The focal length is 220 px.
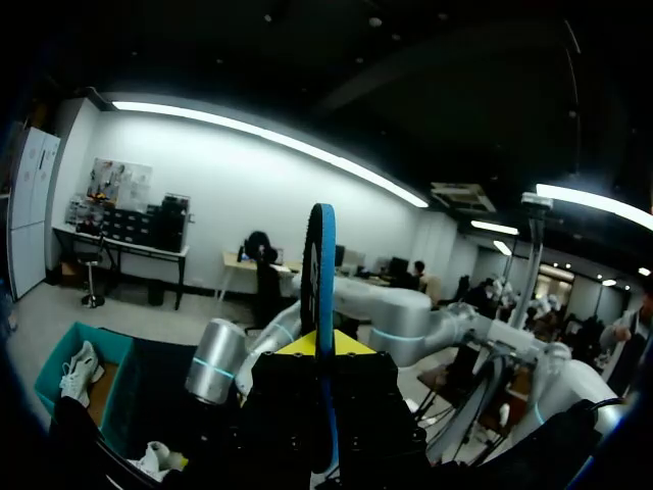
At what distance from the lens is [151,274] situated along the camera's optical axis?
7.654 ft

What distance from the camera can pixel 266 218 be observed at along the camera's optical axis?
311.3 cm

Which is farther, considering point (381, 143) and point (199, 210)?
point (381, 143)

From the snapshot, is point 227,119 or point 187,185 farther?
point 187,185

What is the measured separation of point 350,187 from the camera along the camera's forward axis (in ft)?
12.306

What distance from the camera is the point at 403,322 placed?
0.388m

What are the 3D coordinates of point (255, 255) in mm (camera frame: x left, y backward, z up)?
(1006, -2908, -72)

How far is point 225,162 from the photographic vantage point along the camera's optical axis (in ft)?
8.619

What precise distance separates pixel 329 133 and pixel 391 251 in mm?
2747

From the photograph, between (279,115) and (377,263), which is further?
(377,263)

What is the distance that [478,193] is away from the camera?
8.851 feet

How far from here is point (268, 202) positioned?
308.3 centimetres

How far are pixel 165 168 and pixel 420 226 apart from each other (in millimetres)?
5241

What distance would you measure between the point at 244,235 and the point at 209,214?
60.3 cm

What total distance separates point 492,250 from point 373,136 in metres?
5.921

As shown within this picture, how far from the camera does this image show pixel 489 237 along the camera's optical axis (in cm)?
521.4

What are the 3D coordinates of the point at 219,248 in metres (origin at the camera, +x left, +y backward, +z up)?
(1.544, -2.829, 0.029)
